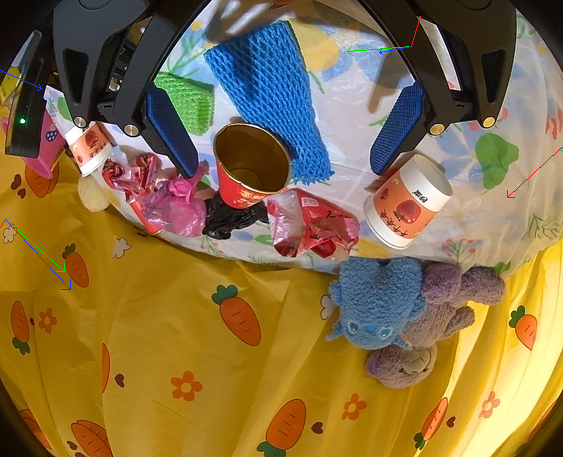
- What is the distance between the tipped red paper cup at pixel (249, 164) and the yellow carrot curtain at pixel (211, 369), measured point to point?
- about 45.9 centimetres
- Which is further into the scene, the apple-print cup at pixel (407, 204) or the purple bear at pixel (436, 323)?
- the purple bear
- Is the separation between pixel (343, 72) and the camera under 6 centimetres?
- no
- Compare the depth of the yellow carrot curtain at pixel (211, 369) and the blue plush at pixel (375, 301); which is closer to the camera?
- the blue plush
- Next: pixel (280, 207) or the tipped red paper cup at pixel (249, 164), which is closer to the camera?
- the tipped red paper cup at pixel (249, 164)
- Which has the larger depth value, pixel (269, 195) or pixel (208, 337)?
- pixel (208, 337)
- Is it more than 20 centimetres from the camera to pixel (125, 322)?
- yes
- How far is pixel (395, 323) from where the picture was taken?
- about 34.0 centimetres
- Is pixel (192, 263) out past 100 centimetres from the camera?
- no
